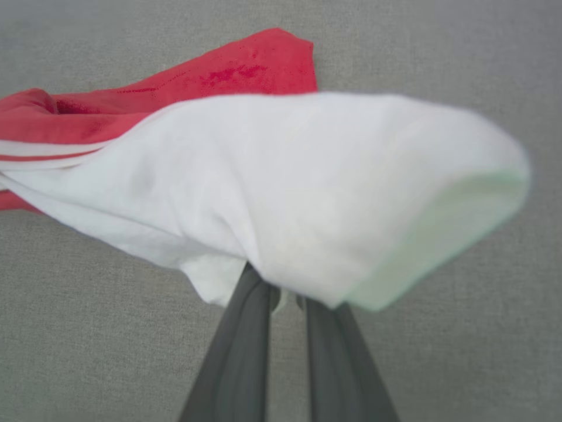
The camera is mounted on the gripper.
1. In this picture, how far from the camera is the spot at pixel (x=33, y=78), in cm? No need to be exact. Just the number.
28
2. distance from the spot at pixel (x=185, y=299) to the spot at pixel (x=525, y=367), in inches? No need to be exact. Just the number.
9
